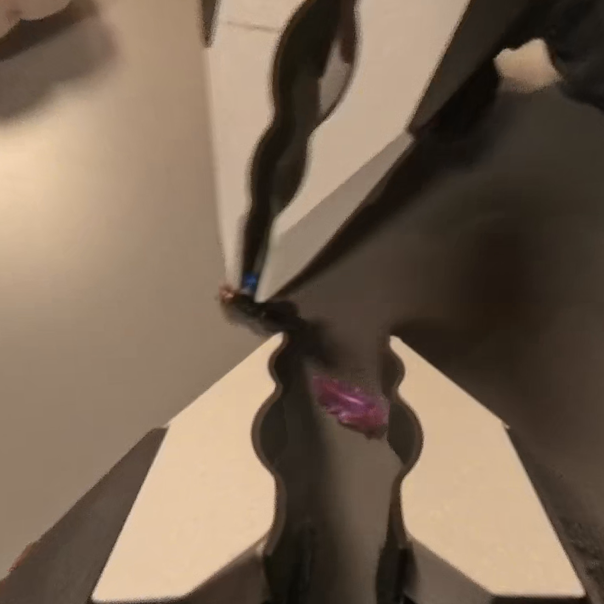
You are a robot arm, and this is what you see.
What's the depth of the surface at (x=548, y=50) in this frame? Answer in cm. Close to 23.8 centimeters.
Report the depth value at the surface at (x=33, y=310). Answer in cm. It's 14.4 centimeters away.
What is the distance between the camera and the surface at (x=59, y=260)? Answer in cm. It's roughly 15.3 centimeters from the lens.
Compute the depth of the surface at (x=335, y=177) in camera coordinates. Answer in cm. It's 12.8 centimeters away.
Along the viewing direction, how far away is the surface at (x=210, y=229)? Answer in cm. Depth: 16.9 centimeters.
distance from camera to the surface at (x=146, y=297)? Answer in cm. It's about 15.3 centimeters away.
